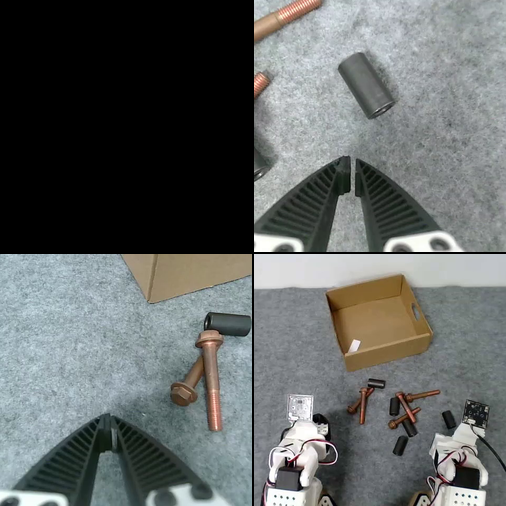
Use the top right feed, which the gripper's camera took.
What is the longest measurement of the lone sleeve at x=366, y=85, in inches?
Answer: 1.5 inches
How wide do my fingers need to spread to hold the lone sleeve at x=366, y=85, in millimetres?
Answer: 17 millimetres
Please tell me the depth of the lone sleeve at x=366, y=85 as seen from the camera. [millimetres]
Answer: 128 millimetres
